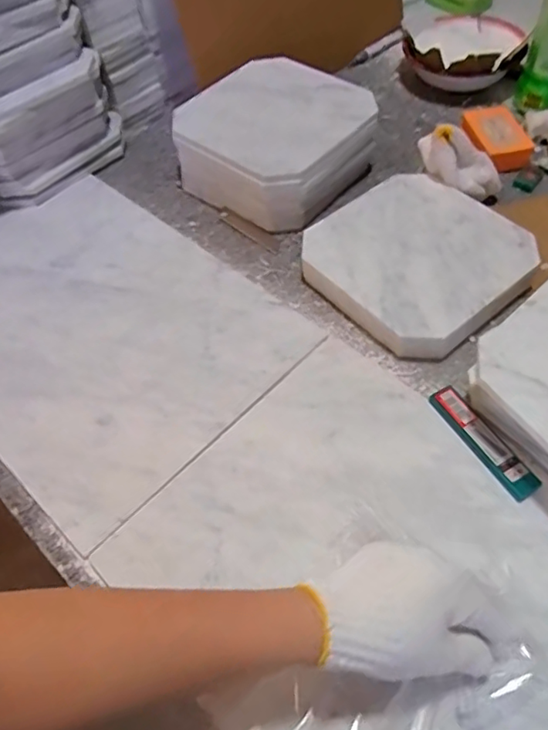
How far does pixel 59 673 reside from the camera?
0.899 feet

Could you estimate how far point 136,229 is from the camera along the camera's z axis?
27.12 inches

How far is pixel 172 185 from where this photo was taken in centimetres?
75.3

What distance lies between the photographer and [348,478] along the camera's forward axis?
0.48 metres

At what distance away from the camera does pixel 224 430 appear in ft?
1.71

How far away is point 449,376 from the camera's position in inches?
21.62

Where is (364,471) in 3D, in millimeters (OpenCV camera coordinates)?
(77, 91, 483)

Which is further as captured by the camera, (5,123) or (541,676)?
(5,123)

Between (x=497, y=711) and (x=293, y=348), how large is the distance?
0.34 m

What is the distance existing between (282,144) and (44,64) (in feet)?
0.95

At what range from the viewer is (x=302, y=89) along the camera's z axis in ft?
2.25

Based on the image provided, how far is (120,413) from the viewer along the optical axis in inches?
20.98

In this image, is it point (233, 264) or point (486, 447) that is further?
point (233, 264)

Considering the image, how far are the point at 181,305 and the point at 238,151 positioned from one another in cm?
19.0

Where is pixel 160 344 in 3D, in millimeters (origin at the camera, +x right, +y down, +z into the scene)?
(-116, -21, 578)

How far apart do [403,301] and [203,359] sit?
206 millimetres

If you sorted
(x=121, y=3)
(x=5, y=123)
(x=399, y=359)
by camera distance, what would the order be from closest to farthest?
(x=399, y=359), (x=5, y=123), (x=121, y=3)

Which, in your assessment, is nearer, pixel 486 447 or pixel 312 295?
pixel 486 447

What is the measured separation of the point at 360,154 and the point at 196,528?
488mm

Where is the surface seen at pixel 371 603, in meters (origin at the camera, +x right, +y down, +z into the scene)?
(0.059, 0.144, 0.343)

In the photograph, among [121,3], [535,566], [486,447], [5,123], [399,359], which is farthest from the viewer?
[121,3]

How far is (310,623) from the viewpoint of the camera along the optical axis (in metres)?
0.32

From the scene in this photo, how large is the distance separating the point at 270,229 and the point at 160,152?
0.23 m
